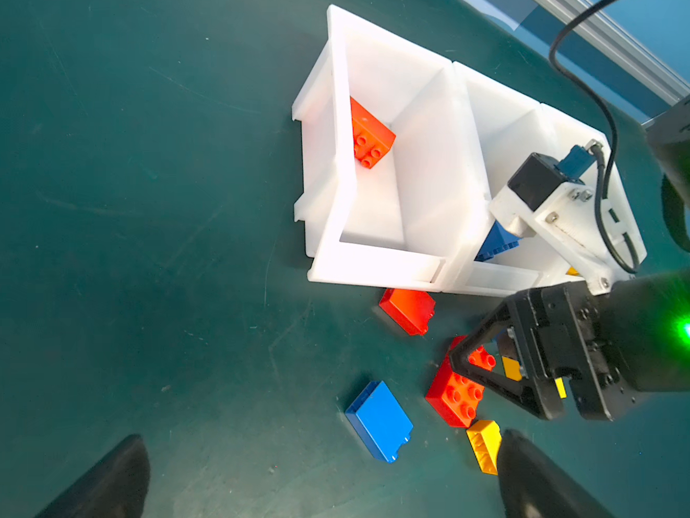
[request] gap between jaw tips and the red lego at (454, 395)?
A. 4.2 inches
B. 8.3 inches
[reply] B
[request] How far should the hand move laterally to line up with the blue lego at (378, 419)?
A. left by 1.6 inches
B. right by 1.6 inches
[reply] B
[request] What's the sideways correction so the jaws line up with the red plastic brick at (409, 306)?
A. right by 2.8 inches
B. left by 2.8 inches
[reply] A
[request] I need to line up with the small yellow lego at (482, 434). How far sideways?
A. right by 5.1 inches
B. left by 5.1 inches
[reply] A
[request] Where along the depth axis is the red plastic brick at (409, 306), counting from the camera?
A. 5.0 inches
B. 23.5 inches
C. 10.9 inches
[reply] C
